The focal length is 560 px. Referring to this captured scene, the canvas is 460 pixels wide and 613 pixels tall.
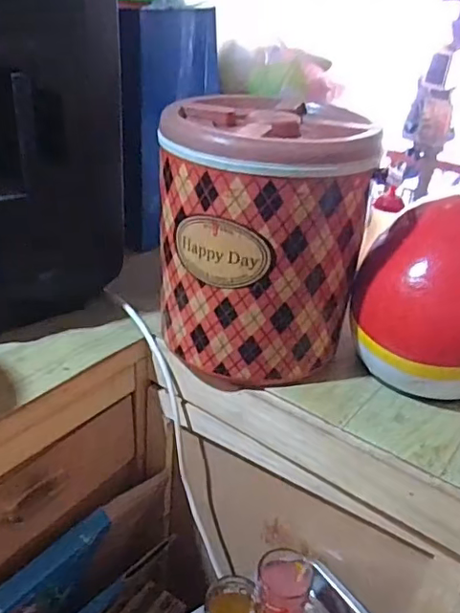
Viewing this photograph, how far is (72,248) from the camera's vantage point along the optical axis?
785 mm

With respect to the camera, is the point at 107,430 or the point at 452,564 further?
the point at 107,430

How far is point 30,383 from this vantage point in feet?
2.350

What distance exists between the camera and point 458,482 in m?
0.627

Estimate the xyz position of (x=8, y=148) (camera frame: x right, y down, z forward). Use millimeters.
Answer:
(-276, -194, 705)

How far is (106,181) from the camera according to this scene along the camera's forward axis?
807 mm

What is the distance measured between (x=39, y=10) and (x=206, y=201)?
0.919ft

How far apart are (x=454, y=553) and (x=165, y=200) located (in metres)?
0.548

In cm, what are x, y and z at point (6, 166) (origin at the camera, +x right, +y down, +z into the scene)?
(-28.2, -17.4, 71.3)

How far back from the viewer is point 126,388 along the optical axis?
0.847 metres

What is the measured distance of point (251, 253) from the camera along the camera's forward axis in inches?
26.12

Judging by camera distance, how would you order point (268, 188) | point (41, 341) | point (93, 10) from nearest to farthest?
point (268, 188) → point (93, 10) → point (41, 341)

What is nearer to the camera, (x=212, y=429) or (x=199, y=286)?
(x=199, y=286)

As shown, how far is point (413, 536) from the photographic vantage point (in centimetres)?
68.3

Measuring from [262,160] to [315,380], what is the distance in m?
0.355

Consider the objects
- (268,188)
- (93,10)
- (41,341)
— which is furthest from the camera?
(41,341)

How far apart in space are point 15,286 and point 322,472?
491 mm

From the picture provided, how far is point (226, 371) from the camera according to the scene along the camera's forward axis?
2.443 feet

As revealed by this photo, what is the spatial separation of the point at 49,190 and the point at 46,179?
0.048 feet

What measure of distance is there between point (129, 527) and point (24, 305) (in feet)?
1.458

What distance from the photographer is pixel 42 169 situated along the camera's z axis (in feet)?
2.386

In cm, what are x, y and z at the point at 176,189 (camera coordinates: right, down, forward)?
(-6.5, -13.7, 68.4)

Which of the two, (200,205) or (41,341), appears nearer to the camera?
(200,205)
